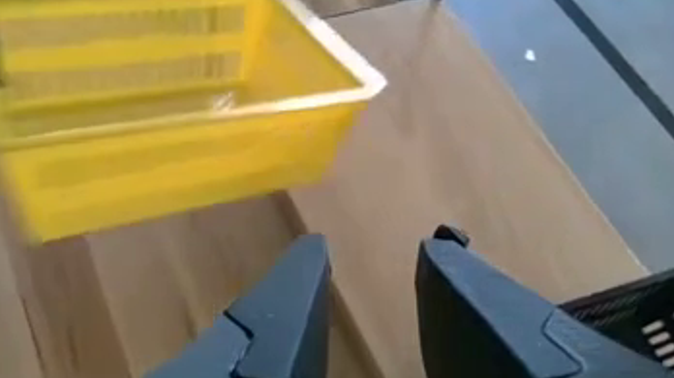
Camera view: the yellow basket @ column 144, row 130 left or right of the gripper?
Left
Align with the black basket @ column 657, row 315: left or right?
Right
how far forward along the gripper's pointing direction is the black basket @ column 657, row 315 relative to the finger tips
About 21.2cm
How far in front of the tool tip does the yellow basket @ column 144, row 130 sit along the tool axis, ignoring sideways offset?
About 13.7cm
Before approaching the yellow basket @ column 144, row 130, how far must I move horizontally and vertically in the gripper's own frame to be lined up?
7.9cm to the left, 2.3cm down
